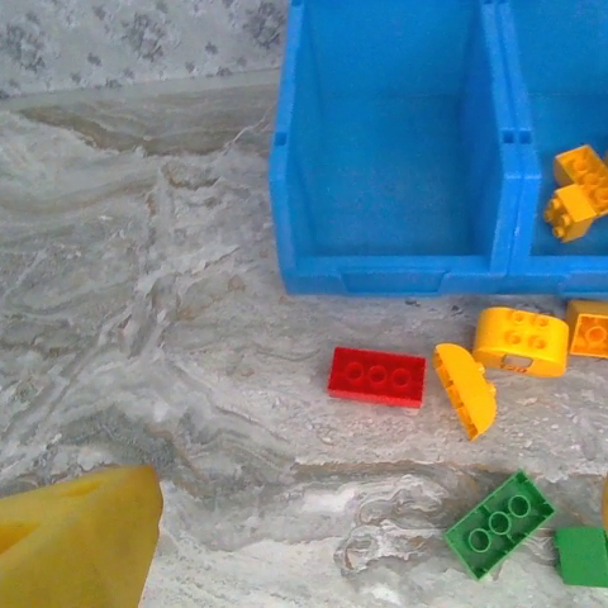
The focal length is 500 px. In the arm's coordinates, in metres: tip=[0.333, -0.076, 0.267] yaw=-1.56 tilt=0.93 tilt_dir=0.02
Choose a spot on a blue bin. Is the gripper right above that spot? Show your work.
Blue bin: at (426, 114)
Spot straight below the gripper: (383, 544)
Offset right in the picture ~ 0.041 m
Offset up in the picture ~ 0.360 m
Picture right, in the arm's axes = (cos(yaw), sin(yaw)) = (cos(-1.56), sin(-1.56)) = (0.011, -1.000)
Picture up, in the arm's axes = (-sin(yaw), cos(yaw)) = (1.000, 0.011)
Move = offset right * picture right + offset up * picture up = 0.041 * (0.011, -1.000) + 0.360 * (1.000, 0.011) = (0.360, -0.037) m
New position = tip + move = (0.333, -0.076) + (0.360, -0.037) = (0.693, -0.113) m
Distance to move = sqrt(0.360**2 + (-0.037)**2) = 0.362 m
Lined up (within 0.02 m)? 0.362 >= 0.02, so no
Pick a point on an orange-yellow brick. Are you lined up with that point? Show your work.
Orange-yellow brick: at (578, 165)
Spot straight below the gripper: (383, 544)
Offset right in the picture ~ 0.162 m
Offset up in the picture ~ 0.281 m
Picture right, in the arm's axes = (cos(yaw), sin(yaw)) = (cos(-1.56), sin(-1.56)) = (0.011, -1.000)
Picture up, in the arm's axes = (-sin(yaw), cos(yaw)) = (1.000, 0.011)
Move = offset right * picture right + offset up * picture up = 0.162 * (0.011, -1.000) + 0.281 * (1.000, 0.011) = (0.283, -0.159) m
New position = tip + move = (0.333, -0.076) + (0.283, -0.159) = (0.616, -0.235) m
Distance to move = sqrt(0.283**2 + (-0.159)**2) = 0.325 m
Lined up (within 0.02 m)? 0.325 >= 0.02, so no
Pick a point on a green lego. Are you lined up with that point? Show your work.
Green lego: at (516, 509)
Spot straight below the gripper: (383, 544)
Offset right in the picture ~ 0.081 m
Offset up in the picture ~ 0.019 m
Picture right, in the arm's axes = (cos(yaw), sin(yaw)) = (cos(-1.56), sin(-1.56)) = (0.011, -1.000)
Picture up, in the arm's axes = (-sin(yaw), cos(yaw)) = (1.000, 0.011)
Move = offset right * picture right + offset up * picture up = 0.081 * (0.011, -1.000) + 0.019 * (1.000, 0.011) = (0.020, -0.081) m
New position = tip + move = (0.333, -0.076) + (0.020, -0.081) = (0.353, -0.157) m
Distance to move = sqrt(0.020**2 + (-0.081)**2) = 0.083 m
Lined up (within 0.02 m)? 0.083 >= 0.02, so no
